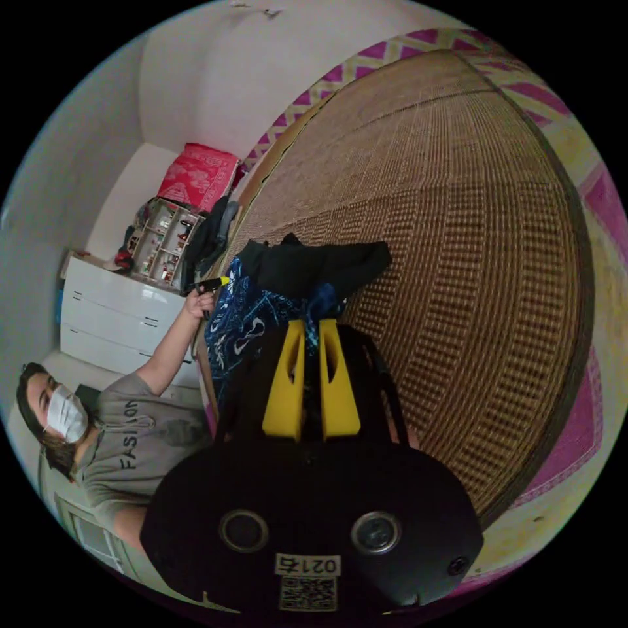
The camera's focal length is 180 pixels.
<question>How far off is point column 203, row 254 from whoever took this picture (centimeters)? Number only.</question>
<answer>85.6</answer>
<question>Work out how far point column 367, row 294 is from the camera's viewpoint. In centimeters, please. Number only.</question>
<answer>20.6</answer>
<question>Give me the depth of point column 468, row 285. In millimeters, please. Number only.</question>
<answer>125</answer>
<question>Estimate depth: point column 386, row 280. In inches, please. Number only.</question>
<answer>7.5</answer>
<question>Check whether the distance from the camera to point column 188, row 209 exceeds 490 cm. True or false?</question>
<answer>False.</answer>
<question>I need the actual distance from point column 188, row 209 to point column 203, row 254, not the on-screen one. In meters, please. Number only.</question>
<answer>2.705</answer>
